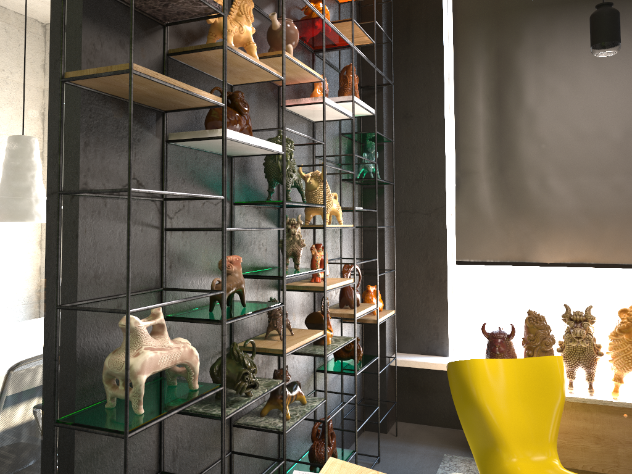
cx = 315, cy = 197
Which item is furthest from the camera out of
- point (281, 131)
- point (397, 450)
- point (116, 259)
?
point (397, 450)

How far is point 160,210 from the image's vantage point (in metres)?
2.06

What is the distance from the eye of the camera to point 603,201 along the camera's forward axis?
4.01 metres

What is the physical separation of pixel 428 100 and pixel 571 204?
1380 mm

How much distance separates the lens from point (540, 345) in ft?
11.6

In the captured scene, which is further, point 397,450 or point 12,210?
point 397,450

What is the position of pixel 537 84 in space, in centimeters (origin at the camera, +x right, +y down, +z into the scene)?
(171, -87, 420)

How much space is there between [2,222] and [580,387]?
3592 millimetres

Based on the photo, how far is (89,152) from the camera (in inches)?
68.5

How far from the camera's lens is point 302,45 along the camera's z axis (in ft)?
11.0

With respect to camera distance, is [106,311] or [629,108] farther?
[629,108]

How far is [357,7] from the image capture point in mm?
4394

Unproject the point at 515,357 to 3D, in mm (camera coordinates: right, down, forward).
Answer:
(1332, 1064, 3641)

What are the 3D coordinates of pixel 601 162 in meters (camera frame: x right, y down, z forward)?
(2.11, -0.26, 4.03)

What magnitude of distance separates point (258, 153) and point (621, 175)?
115 inches

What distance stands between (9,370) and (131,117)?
0.79 metres

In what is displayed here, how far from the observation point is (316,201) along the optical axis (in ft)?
9.94

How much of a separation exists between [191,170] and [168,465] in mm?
1140

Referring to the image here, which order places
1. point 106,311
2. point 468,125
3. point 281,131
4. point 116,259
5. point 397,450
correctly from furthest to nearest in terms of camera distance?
1. point 468,125
2. point 397,450
3. point 281,131
4. point 116,259
5. point 106,311

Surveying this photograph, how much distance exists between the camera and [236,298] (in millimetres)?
2553

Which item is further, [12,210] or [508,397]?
[508,397]

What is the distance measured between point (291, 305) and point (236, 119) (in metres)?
1.33

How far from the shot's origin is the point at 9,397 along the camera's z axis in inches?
60.2
